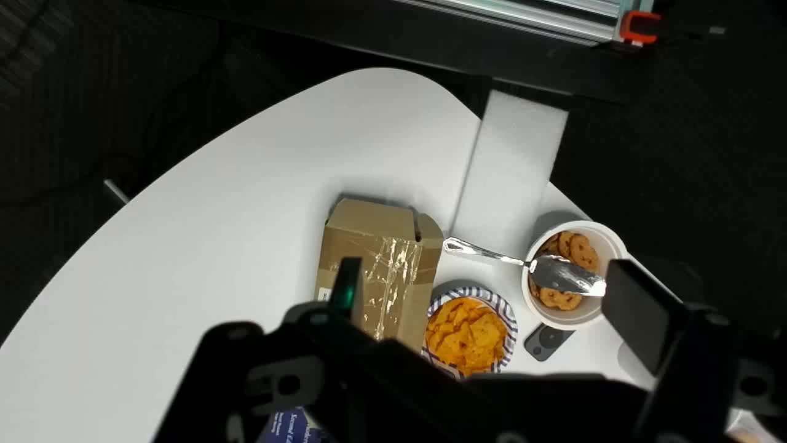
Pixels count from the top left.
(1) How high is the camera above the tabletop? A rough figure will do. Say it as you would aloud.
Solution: Sixty centimetres
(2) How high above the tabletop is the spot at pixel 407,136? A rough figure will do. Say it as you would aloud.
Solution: Zero centimetres
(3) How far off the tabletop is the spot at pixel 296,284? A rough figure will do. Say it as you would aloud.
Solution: Zero centimetres
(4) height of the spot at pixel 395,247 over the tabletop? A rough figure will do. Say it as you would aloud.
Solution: Seven centimetres
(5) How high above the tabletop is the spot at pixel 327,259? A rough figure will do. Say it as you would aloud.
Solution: Five centimetres
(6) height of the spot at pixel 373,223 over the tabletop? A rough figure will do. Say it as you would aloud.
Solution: Four centimetres
